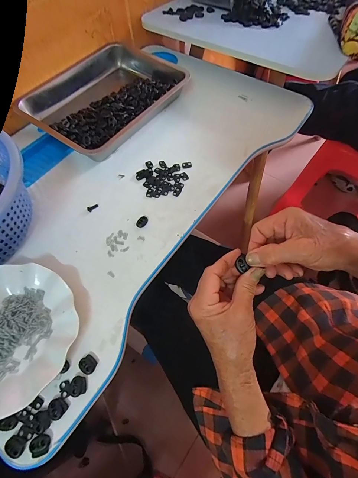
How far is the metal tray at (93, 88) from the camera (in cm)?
53.5
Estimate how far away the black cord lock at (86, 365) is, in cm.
30.6
